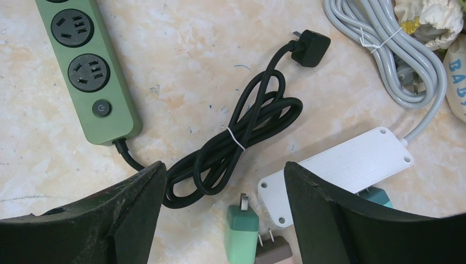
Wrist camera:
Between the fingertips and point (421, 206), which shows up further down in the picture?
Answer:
point (421, 206)
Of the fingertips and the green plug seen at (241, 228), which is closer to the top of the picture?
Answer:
the fingertips
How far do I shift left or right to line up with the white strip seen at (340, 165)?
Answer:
11.2 centimeters right
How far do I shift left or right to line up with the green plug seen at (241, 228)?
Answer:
1.2 centimeters right
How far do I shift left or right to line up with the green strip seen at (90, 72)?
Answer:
12.7 centimeters left
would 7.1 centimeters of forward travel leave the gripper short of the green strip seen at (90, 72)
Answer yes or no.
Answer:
yes
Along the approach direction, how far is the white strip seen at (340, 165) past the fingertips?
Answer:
about 4.8 centimeters
